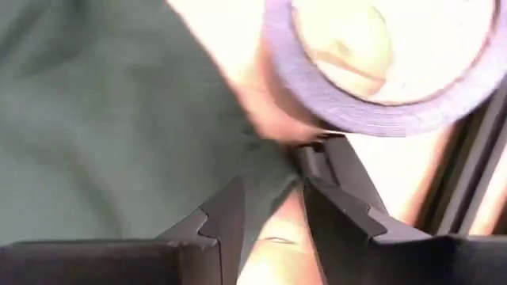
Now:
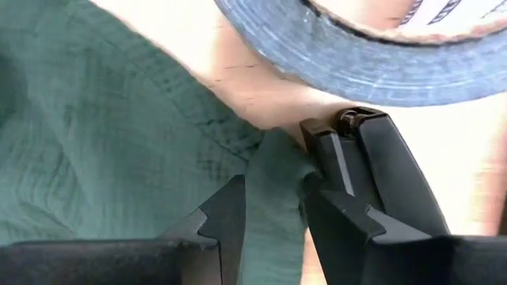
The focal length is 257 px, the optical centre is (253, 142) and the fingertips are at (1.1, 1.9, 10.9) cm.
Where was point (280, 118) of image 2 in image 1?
[274, 134]
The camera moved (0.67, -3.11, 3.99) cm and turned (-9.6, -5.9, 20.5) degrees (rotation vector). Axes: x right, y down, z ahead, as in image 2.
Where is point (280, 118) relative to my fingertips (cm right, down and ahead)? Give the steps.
In image 1: (274, 134)
Lens distortion: small
Without the rotation = (274, 134) rotated by (9.6, 5.9, -20.5) degrees = (289, 79)
Parallax in y = 79 - 118 = -39 px
Pixels from centre = 79 - 142 = -63 px
Depth = (focal length * move down - pixels from centre * move ahead) / parallax = (257 * (-3.11) - (-63) * 3.99) / (-39) = (-799.27 - (-251.37)) / (-39) = -547.9 / (-39) = 14.0 cm
Right of the camera = (x - centre x) * depth / focal length = (280 - 253) * 14.0 / 257 = 1.5 cm
Down from the camera = (y - centre y) * depth / focal length = (118 - 142) * 14.0 / 257 = -1.3 cm
From the fingertips = (right, down, depth) - fingertips = (1.5, -1.3, 14.0) - (1.1, 1.9, 10.9) = (0.4, -3.2, 3.1) cm
Would closing now pinch that exact spot? no
